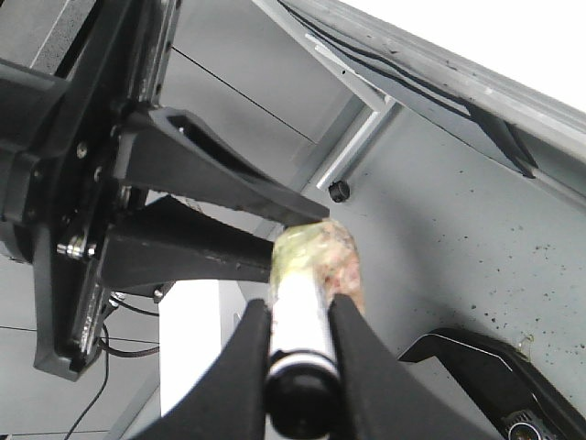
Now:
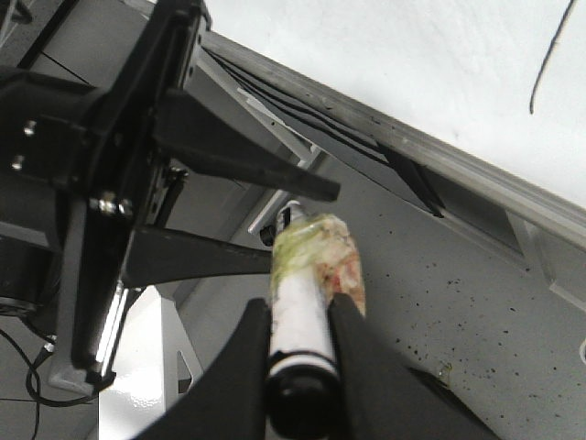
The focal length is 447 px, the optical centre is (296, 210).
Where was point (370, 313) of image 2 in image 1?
[444, 276]
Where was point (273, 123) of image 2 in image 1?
[343, 71]
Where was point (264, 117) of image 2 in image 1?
[334, 66]
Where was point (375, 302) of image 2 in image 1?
[450, 266]
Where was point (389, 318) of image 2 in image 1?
[465, 283]
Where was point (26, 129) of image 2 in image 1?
out of view
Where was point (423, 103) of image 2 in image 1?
[516, 40]
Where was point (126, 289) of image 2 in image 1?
moved
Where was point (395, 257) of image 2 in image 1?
[475, 218]
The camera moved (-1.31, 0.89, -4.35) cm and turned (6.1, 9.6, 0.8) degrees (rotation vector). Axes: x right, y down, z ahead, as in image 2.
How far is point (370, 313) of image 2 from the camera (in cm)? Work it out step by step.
In image 1: (444, 276)
Lens distortion: small
Corrected for the turn = (444, 276) rotated by (-6.1, -9.6, -0.8) degrees = (368, 320)
Disparity in y = 320 - 313 = 7 px, too small to triangulate
Depth ~ 114.8 cm
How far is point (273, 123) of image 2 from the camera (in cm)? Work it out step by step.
In image 1: (343, 71)
Lens distortion: small
Corrected for the turn = (343, 71) rotated by (-6.1, -9.6, -0.8) degrees = (266, 122)
Disparity in x = 266 - 273 = -7 px, too small to triangulate
Depth ~ 119.7 cm
